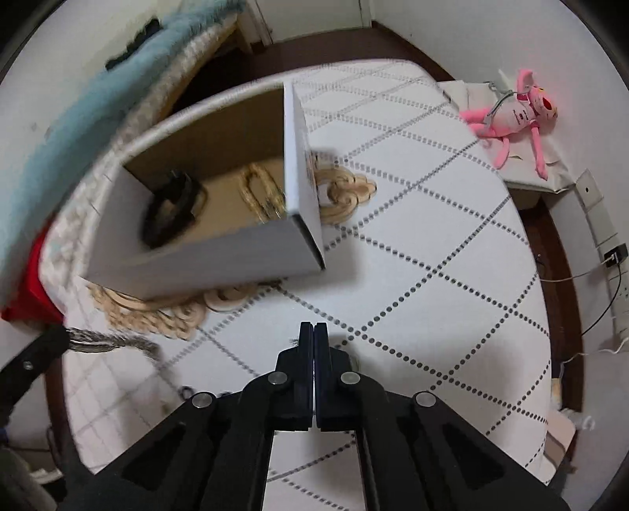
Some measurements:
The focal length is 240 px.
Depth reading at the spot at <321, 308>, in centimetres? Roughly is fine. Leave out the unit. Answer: 15
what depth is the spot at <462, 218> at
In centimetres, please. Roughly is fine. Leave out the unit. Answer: 15
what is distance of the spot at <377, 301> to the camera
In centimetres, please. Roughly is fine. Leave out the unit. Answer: 14
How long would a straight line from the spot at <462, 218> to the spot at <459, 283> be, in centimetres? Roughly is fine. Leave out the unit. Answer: 5
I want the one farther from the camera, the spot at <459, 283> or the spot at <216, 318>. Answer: spot at <216, 318>
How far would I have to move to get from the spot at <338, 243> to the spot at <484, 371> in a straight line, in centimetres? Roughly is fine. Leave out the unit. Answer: 13
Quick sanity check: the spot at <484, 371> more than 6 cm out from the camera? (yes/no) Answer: Yes.
